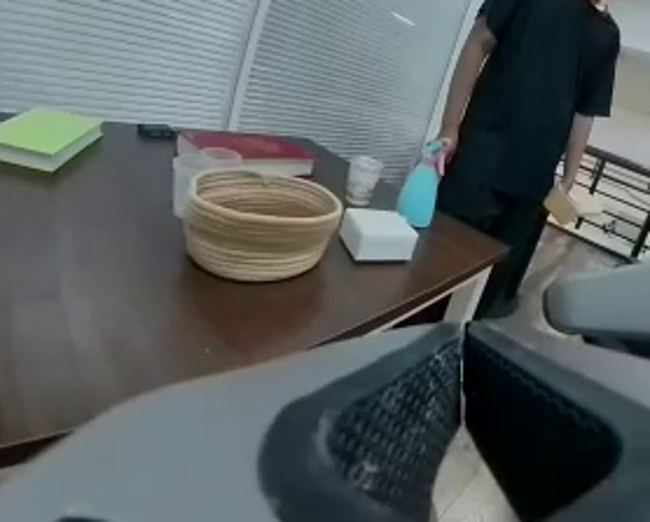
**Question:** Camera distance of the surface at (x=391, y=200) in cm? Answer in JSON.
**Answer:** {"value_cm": 82.2}

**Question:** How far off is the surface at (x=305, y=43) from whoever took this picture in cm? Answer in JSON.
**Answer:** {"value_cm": 109.7}

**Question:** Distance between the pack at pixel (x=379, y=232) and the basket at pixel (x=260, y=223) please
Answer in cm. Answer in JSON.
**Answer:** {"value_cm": 19.0}

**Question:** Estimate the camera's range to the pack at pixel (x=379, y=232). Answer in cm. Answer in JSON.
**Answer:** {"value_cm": 52.9}

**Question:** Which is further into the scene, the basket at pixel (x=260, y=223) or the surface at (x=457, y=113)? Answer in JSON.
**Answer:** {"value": "surface at (x=457, y=113)"}

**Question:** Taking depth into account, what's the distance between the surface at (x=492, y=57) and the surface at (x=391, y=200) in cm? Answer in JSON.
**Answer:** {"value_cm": 52.7}

